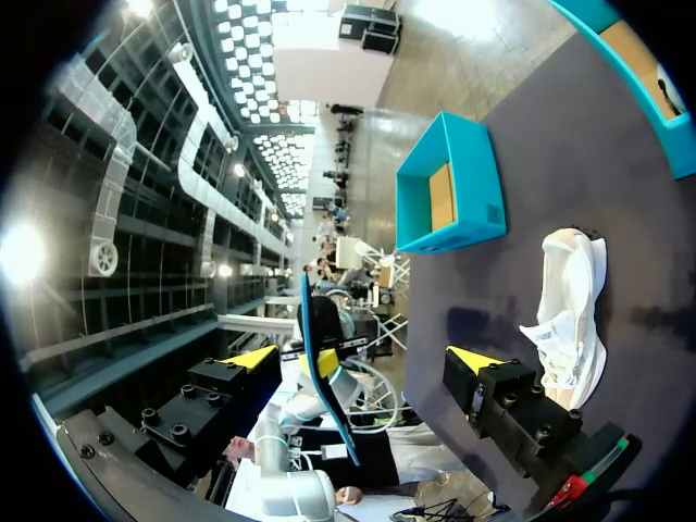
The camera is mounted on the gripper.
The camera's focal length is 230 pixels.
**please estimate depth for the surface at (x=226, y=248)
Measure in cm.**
656.3 cm

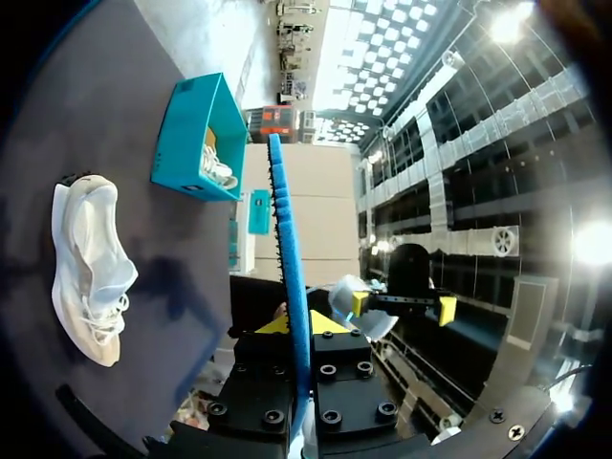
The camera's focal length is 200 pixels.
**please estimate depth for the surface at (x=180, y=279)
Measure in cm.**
51.8 cm

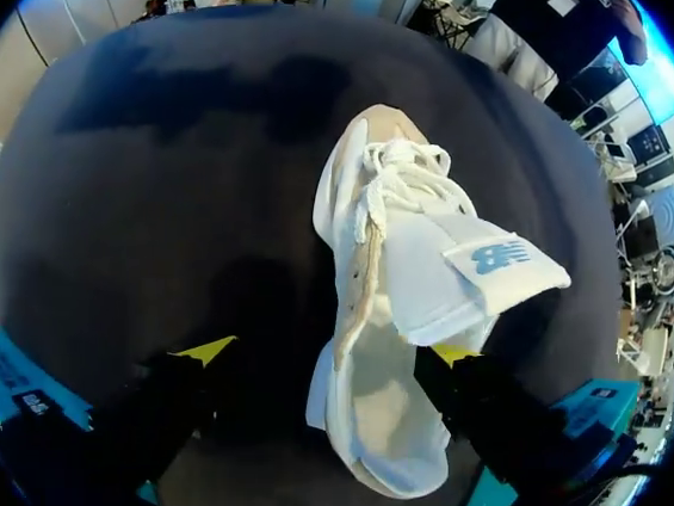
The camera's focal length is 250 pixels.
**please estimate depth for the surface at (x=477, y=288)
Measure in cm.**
5.9 cm

